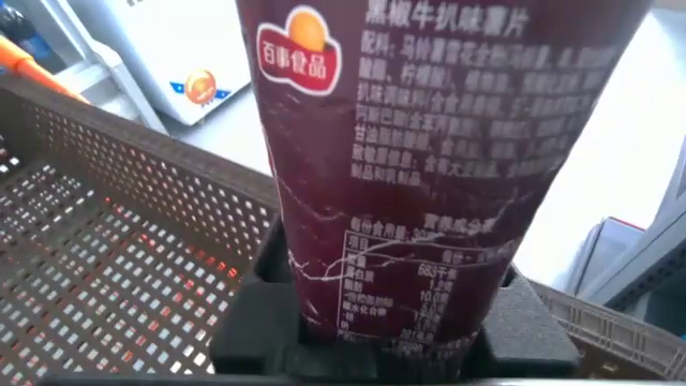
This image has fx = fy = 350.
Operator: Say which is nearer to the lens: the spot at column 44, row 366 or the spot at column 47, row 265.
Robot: spot at column 44, row 366
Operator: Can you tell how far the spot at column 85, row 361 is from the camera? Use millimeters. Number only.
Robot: 226
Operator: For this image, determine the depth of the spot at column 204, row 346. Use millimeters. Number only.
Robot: 226
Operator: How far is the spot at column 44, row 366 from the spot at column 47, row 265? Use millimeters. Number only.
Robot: 83
